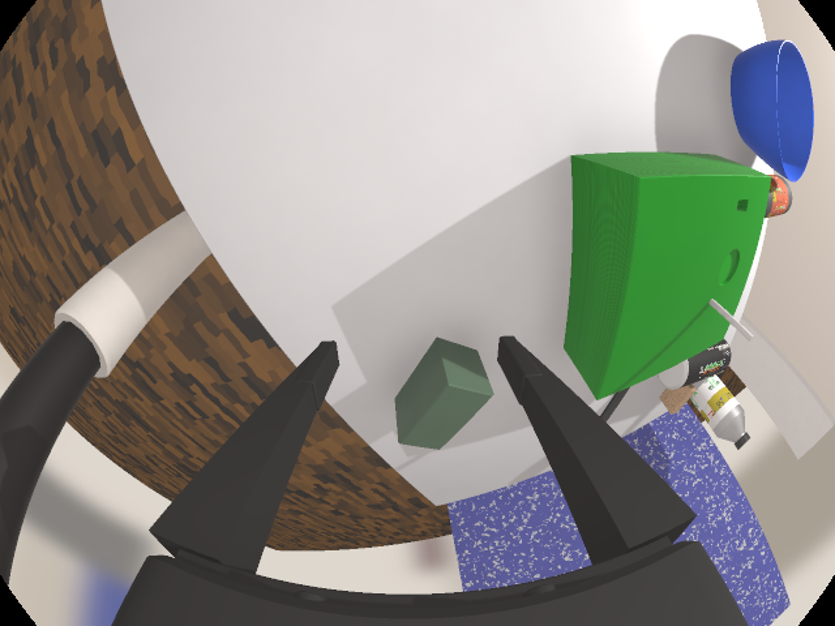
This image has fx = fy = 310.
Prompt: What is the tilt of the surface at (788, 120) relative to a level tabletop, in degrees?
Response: 71°

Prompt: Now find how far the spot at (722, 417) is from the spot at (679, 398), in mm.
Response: 111 millimetres

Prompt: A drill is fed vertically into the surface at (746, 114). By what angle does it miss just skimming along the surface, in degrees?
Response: 21°

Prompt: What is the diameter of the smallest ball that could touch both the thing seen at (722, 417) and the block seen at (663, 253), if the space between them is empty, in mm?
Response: 237 millimetres

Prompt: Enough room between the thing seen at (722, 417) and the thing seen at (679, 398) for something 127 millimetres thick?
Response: No

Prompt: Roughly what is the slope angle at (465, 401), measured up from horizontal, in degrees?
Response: 0°

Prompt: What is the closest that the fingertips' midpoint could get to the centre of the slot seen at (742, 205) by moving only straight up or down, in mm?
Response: 246 millimetres

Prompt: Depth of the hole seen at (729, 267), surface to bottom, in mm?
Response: 3 millimetres

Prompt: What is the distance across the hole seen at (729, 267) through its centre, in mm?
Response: 32 millimetres

